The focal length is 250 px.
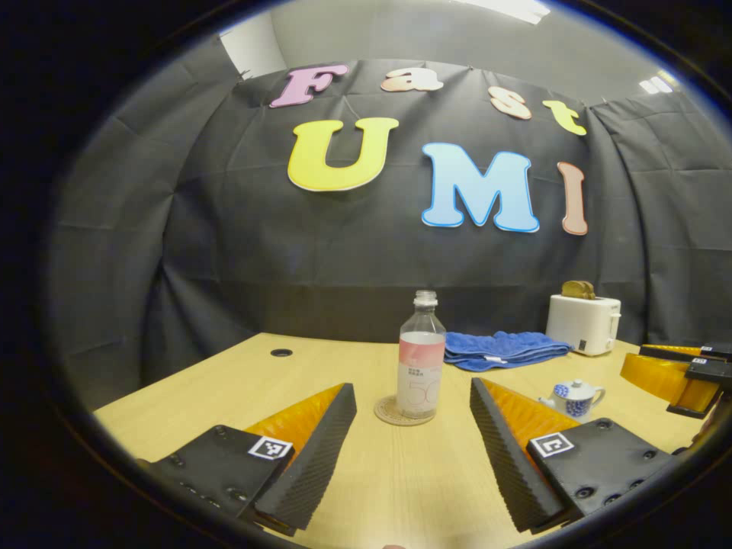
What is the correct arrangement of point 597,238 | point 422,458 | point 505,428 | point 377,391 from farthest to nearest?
point 597,238
point 377,391
point 422,458
point 505,428

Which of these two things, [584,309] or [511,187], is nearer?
[584,309]

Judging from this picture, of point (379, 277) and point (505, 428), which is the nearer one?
point (505, 428)

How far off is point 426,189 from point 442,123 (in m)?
0.333

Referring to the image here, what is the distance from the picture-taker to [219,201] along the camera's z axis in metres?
0.730

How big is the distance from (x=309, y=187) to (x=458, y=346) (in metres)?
0.678

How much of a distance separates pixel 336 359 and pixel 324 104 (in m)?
1.010

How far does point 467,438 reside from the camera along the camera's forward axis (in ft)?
0.781

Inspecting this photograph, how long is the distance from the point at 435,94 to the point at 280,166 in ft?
2.244

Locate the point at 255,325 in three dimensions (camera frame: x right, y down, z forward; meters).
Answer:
(-0.386, 0.194, 0.761)

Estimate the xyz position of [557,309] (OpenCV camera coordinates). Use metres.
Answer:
(0.582, 0.125, 0.572)

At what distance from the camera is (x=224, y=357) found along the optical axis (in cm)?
52.8

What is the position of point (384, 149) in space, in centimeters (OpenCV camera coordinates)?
(4.5, -46.8, 70.5)

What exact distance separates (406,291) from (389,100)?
2.716ft

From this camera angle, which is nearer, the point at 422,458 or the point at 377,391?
the point at 422,458

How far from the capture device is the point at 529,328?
2.232 ft

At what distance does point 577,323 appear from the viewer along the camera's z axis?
481mm

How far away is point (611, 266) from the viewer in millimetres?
613

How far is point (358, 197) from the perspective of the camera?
0.715 m

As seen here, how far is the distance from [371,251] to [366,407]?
0.491 m

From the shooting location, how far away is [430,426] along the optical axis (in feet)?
0.936

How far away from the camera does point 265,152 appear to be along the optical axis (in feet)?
2.380

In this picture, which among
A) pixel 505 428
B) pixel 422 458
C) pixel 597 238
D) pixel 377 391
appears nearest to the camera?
pixel 505 428
